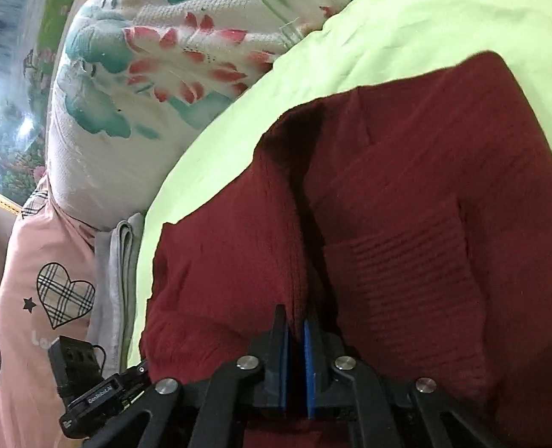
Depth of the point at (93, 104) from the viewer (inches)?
13.9
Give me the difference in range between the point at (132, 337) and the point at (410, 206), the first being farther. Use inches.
14.4
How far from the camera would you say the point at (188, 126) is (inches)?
16.6
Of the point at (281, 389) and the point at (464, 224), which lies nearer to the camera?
point at (281, 389)
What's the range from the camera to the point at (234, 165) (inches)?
11.9
